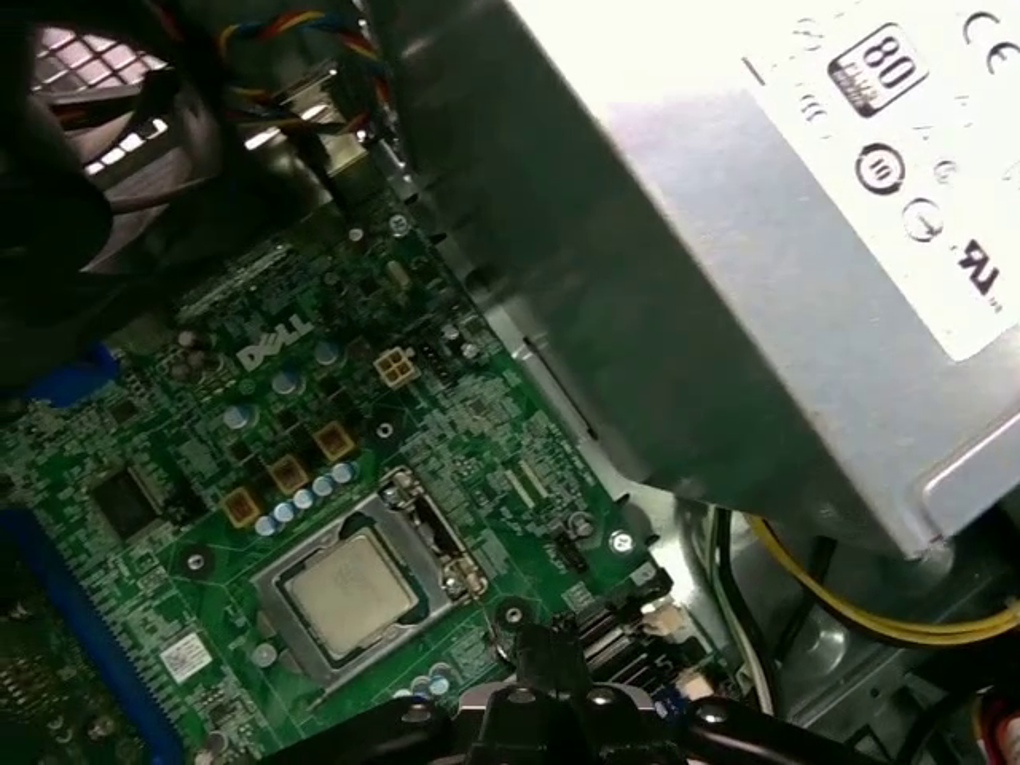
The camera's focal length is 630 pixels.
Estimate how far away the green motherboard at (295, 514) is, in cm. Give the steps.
Real size ≈ 15.9 cm
Opposite edges: (115, 634), (519, 367)
Size in the image = √((519 - 115)² + (634 - 367)²) = 484 px
Depth = focal length × real size / size in the image = 630 × 15.9 / 484 = 20.7 cm
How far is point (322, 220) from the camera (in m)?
0.207
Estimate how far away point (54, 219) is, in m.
0.116
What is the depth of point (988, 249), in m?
0.078
